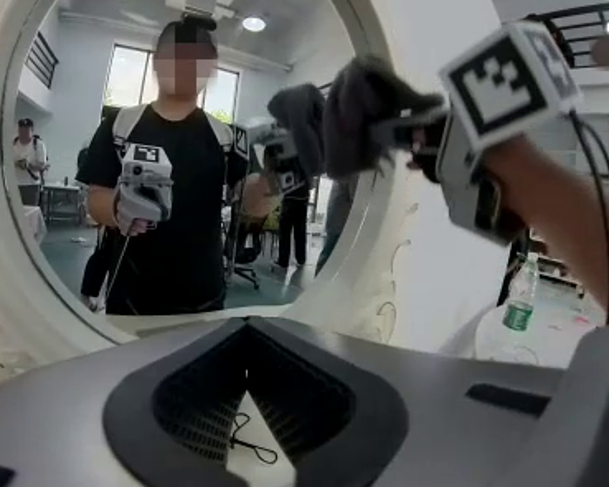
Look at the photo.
Depth estimate for the cloth at [352, 121], please. In mm, please.
Answer:
~246 millimeters
Depth estimate for the point at [75, 98], please. In mm, please.
Answer:
~3088 millimeters
Depth estimate for the point at [380, 104], please. In mm, please.
Answer:
~229 millimeters
Depth estimate for the point at [329, 157], please. In mm, please.
Answer:
~283 millimeters
Depth estimate for the point at [347, 281], please. In mm, please.
Answer:
~371 millimeters
